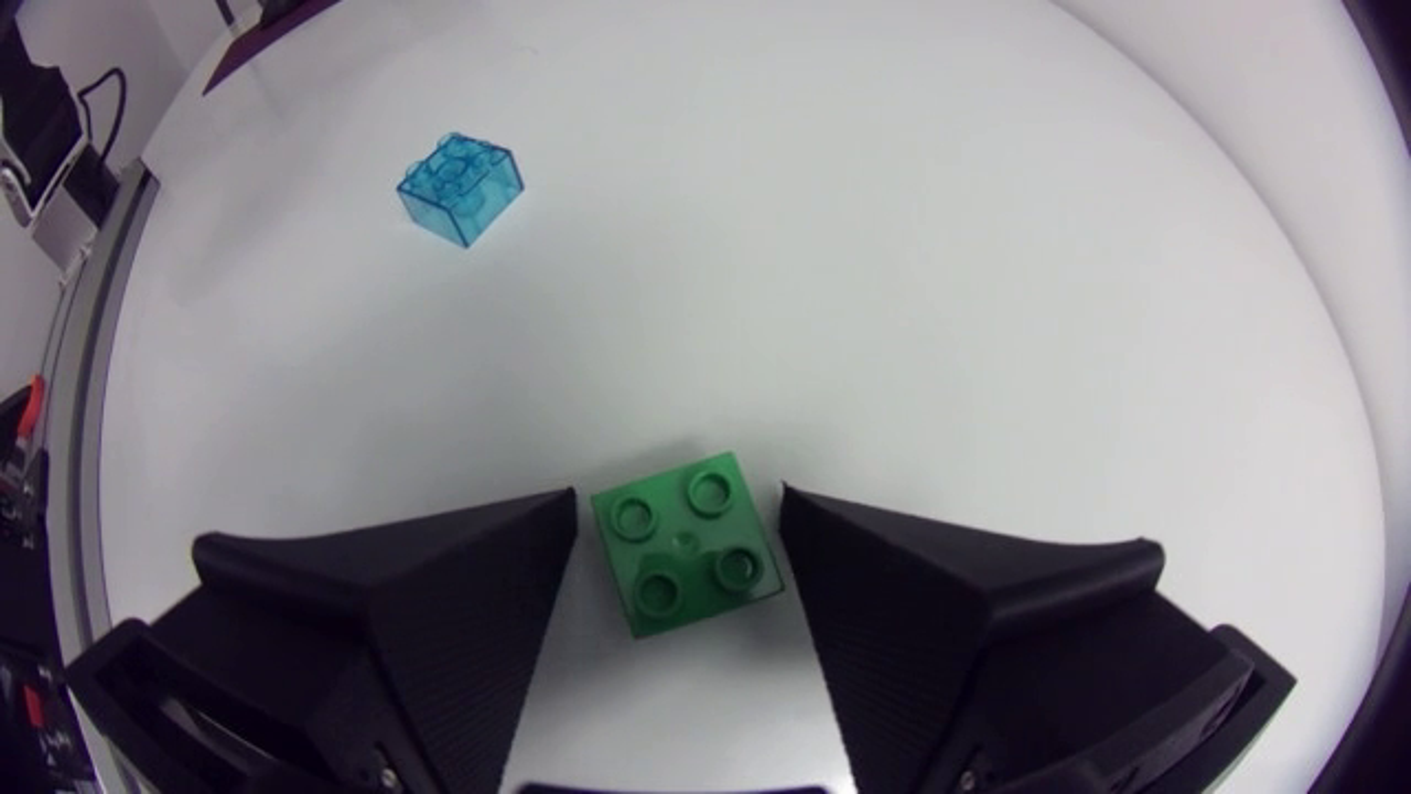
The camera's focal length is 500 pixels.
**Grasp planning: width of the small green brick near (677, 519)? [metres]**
Somewhere near 0.037 metres.

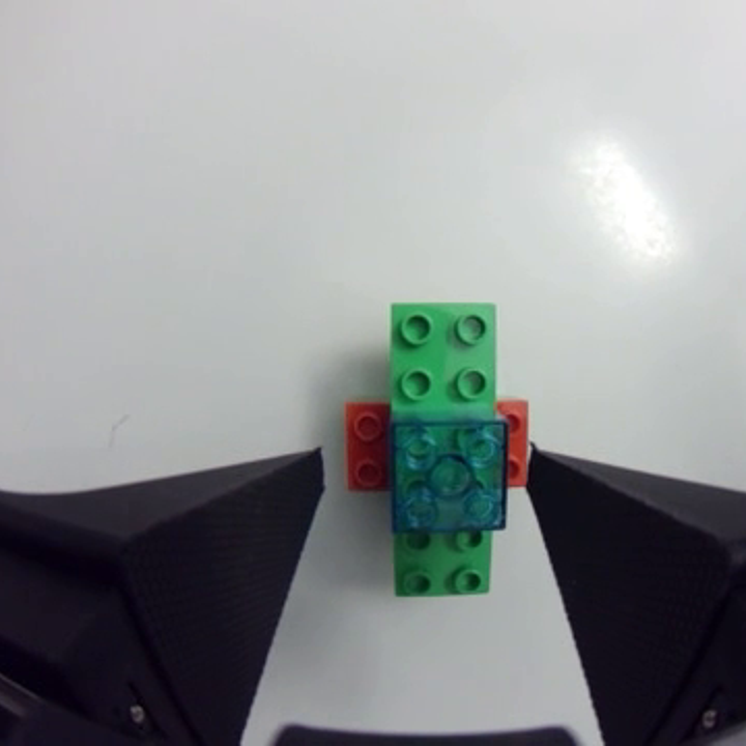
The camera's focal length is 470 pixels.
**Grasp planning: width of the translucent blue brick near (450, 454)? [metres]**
Somewhere near 0.028 metres.

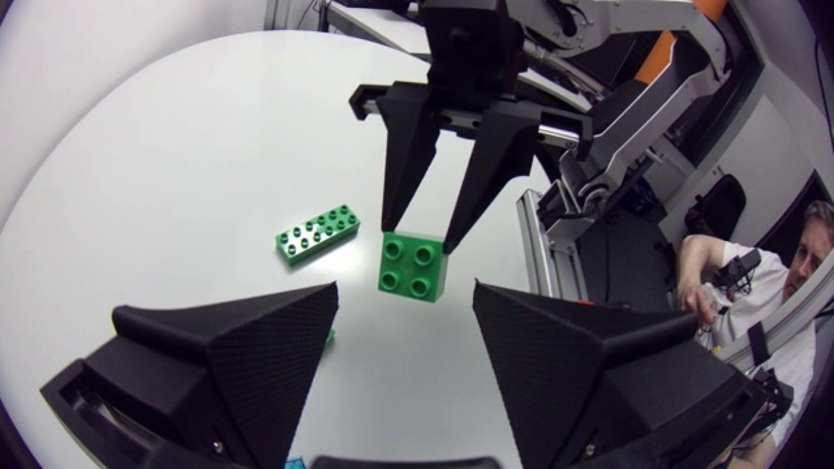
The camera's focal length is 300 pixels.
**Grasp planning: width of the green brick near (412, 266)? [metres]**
Somewhere near 0.032 metres.

